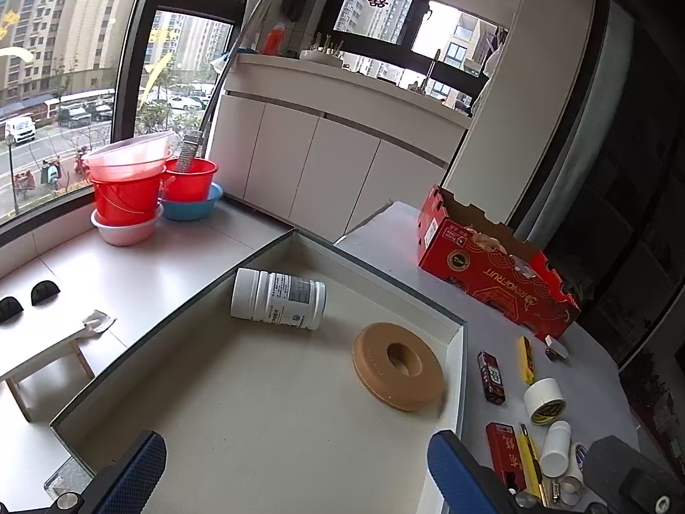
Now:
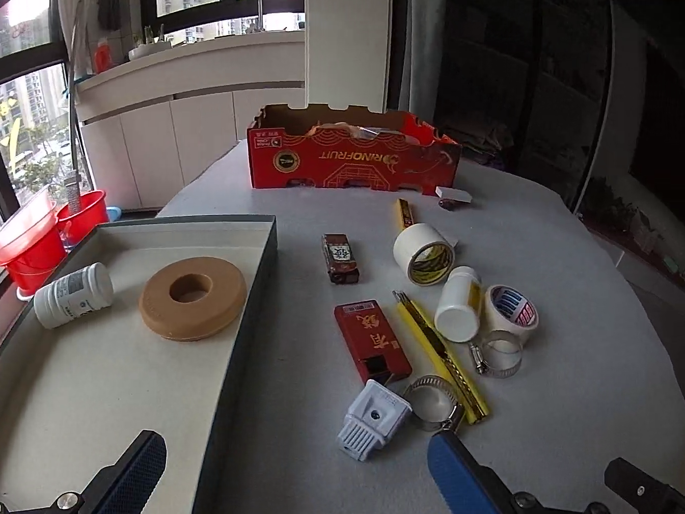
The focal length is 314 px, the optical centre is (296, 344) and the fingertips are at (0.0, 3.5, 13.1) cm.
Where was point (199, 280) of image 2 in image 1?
[405, 353]
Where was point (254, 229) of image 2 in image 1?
[445, 324]
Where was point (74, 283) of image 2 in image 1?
[298, 292]
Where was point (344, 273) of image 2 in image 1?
[497, 395]
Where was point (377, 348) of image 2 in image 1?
[512, 466]
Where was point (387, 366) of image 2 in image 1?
[514, 481]
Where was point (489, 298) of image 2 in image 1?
[574, 451]
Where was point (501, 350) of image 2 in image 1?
[565, 489]
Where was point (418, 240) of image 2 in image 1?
[550, 392]
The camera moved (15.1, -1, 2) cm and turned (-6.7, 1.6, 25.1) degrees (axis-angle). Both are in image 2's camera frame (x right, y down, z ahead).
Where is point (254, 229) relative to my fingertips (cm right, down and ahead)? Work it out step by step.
Match in image 1: (445, 324)
Lens distortion: too large to triangulate
Estimated depth ≈ 26.1 cm
Right of the camera ≈ -3.6 cm
Down from the camera ≈ -10.1 cm
From the fingertips = (right, down, depth) - fingertips = (-3.6, -10.1, 26.1) - (0.0, 3.5, 13.1) = (-3.6, -13.6, 13.0) cm
If I closed now, would that point be between the fingertips? no
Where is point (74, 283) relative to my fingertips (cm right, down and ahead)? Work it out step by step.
Match in image 1: (298, 292)
Lens distortion: too large to triangulate
Estimated depth ≈ 20.1 cm
Right of the camera ≈ -17.8 cm
Down from the camera ≈ -4.9 cm
From the fingertips = (right, down, depth) - fingertips = (-17.8, -4.9, 20.1) - (0.0, 3.5, 13.1) = (-17.8, -8.4, 7.0) cm
If I closed now, would that point be between the fingertips? no
